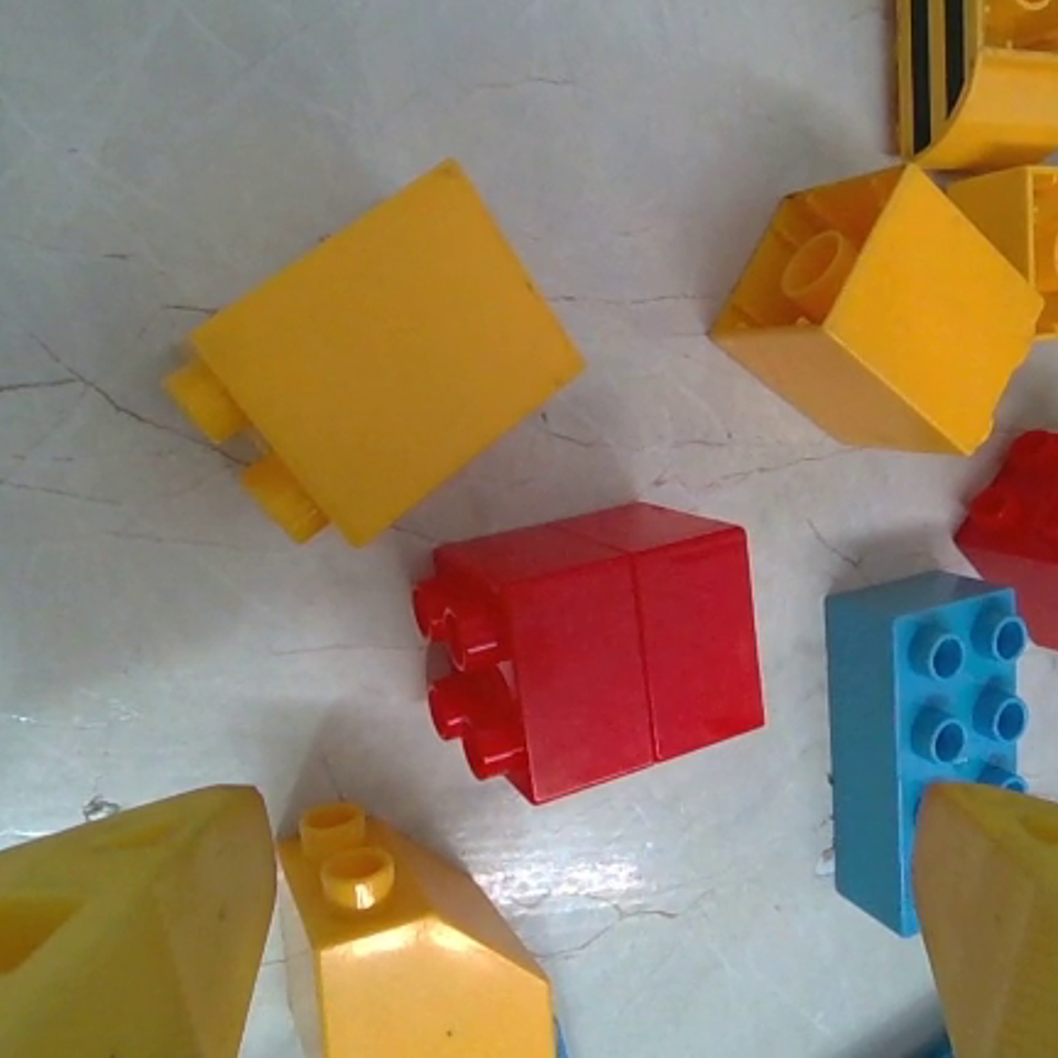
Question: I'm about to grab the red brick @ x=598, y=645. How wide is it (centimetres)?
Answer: 4.9 centimetres

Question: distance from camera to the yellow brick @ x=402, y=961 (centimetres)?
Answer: 12.2 centimetres

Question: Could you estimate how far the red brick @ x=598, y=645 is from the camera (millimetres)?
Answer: 132 millimetres

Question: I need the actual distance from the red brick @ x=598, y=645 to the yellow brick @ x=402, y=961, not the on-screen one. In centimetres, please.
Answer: 4.7 centimetres

